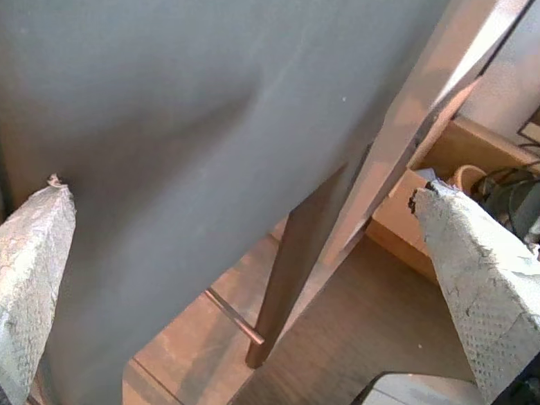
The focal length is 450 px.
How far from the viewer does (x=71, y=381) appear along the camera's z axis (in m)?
0.234

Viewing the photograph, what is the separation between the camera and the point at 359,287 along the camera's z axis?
42.63 inches

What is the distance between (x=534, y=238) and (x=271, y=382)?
575 millimetres

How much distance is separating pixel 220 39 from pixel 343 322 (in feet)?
2.955

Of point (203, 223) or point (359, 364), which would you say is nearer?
point (203, 223)

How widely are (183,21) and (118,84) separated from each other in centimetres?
3.3

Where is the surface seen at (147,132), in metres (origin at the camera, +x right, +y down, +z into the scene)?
(-0.047, -0.027, 0.169)

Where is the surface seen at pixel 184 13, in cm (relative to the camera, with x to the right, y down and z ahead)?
(-2.9, -6.4, 15.3)

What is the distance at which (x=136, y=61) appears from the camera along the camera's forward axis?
0.144 metres

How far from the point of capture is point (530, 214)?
0.937m

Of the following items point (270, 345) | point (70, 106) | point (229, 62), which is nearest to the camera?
point (70, 106)

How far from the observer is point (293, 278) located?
2.193 feet

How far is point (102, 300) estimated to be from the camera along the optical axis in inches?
8.43

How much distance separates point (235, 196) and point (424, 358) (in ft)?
2.848

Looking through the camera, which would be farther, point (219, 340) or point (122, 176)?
point (219, 340)

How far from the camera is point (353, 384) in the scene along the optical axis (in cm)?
90.2

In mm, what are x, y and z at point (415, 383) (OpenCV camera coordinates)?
(188, 237, 606)

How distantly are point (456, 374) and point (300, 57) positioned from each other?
94.9 centimetres

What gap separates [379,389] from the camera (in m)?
0.592

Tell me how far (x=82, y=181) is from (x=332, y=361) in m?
0.861

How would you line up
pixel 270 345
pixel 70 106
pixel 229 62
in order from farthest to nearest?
1. pixel 270 345
2. pixel 229 62
3. pixel 70 106

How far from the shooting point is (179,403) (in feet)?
2.540

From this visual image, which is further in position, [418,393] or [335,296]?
[335,296]
